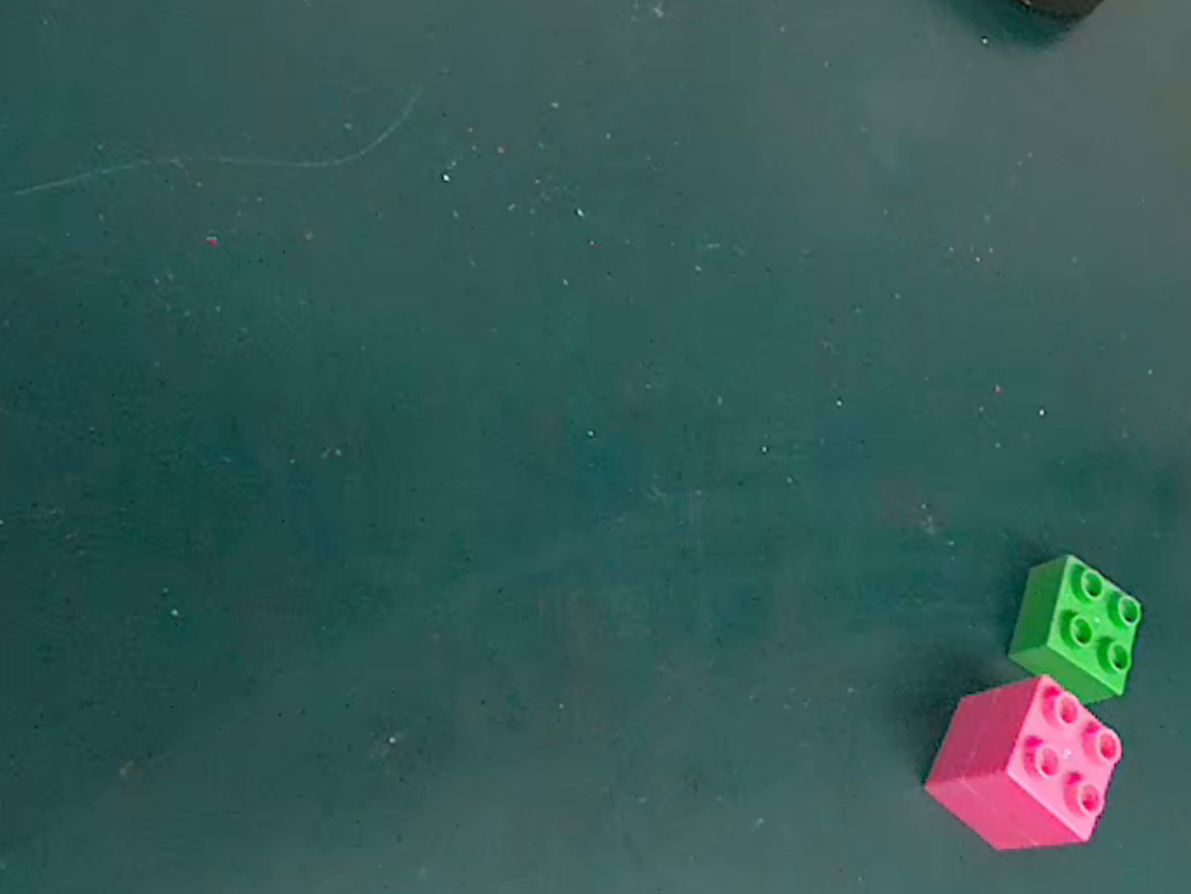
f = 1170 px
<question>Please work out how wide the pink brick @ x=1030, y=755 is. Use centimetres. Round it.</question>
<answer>4 cm</answer>
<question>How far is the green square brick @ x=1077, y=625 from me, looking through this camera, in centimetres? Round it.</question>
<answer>36 cm</answer>
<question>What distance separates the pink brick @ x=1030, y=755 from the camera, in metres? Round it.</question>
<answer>0.31 m</answer>
